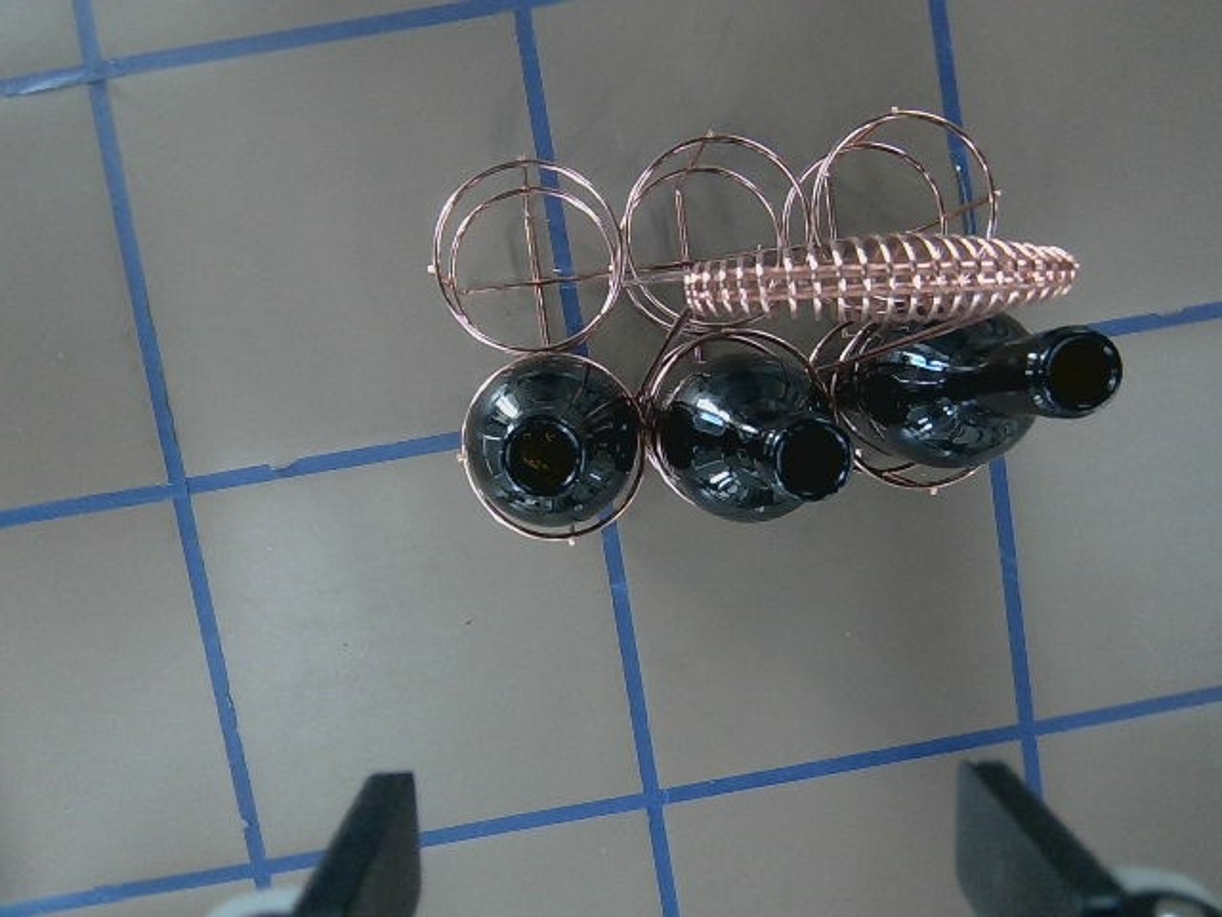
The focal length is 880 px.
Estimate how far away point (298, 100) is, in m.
0.498
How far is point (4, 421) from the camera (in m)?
0.509
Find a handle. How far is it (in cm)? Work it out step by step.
Pixel: (879, 281)
Edges: (684, 282), (1075, 273)
Span in pixels = √((1075 − 684)² + (282 − 273)²) = 391 px
Real span ≈ 9.4 cm
Depth = focal length × real span ÷ span in pixels = 880 × 9.4 ÷ 391 = 21.2 cm
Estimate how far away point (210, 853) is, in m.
0.542
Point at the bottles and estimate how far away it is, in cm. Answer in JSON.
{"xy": [753, 444], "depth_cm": 31.2}
